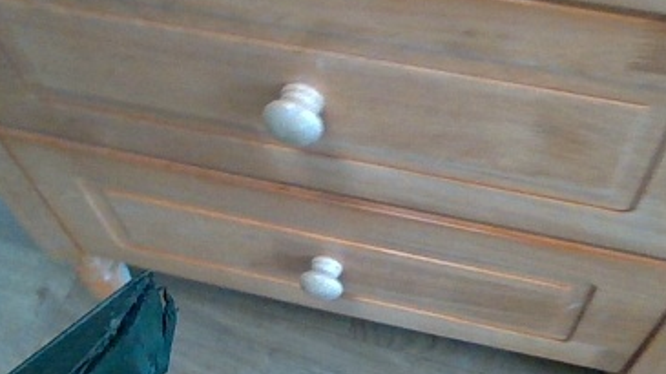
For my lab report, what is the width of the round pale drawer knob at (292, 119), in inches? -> Approximately 0.9 in.
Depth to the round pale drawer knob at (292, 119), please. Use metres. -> Approximately 0.289 m.
